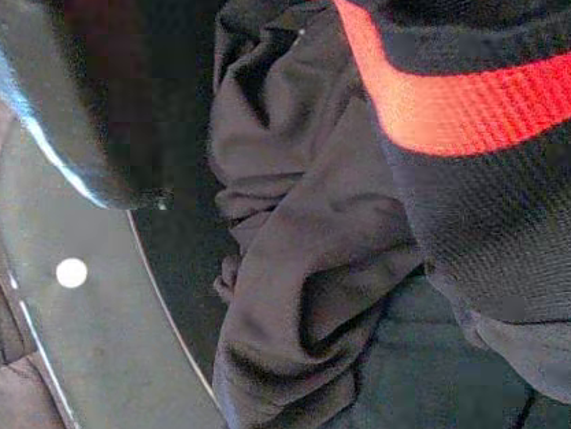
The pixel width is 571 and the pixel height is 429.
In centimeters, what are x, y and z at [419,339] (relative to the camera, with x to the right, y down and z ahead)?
(5.3, 4.9, 21.6)

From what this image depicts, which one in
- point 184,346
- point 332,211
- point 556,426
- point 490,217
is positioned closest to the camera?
point 490,217

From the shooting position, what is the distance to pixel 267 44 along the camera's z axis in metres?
0.23

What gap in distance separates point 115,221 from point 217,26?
0.536 feet

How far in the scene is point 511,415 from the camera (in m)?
0.18

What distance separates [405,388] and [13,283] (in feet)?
0.92

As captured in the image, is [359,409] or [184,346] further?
[184,346]

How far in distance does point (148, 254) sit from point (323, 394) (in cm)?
14.1

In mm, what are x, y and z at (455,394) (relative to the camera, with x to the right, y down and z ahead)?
(61, 64, 196)

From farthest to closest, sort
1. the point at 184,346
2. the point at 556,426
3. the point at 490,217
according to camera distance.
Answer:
1. the point at 184,346
2. the point at 556,426
3. the point at 490,217

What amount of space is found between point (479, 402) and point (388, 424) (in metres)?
0.04

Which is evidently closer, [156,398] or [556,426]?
[556,426]

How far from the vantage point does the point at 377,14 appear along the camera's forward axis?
7.1 centimetres

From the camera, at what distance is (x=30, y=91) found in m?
0.07

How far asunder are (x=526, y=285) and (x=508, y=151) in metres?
0.03

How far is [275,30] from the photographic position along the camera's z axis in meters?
0.24

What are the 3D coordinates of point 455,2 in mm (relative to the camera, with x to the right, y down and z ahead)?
(20, -25, 67)

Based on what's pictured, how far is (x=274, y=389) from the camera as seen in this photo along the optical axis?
8.56 inches

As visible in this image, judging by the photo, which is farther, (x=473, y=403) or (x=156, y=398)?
(x=156, y=398)

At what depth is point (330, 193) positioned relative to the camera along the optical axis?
216 millimetres

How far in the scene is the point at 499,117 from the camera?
0.223 ft

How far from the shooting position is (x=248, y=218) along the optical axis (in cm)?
27.8

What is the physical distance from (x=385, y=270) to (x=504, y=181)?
0.476 ft
